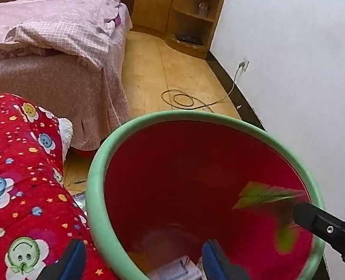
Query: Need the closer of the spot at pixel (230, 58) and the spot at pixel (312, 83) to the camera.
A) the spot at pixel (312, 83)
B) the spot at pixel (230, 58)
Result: A)
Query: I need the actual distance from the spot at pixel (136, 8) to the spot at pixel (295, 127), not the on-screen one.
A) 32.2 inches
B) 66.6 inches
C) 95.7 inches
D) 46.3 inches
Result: C)
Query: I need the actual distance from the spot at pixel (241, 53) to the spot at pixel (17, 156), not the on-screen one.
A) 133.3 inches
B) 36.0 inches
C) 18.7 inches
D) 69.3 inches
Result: D)
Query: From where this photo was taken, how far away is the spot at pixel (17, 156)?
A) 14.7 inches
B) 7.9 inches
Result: B)
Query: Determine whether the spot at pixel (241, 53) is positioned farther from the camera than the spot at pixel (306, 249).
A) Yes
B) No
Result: A)
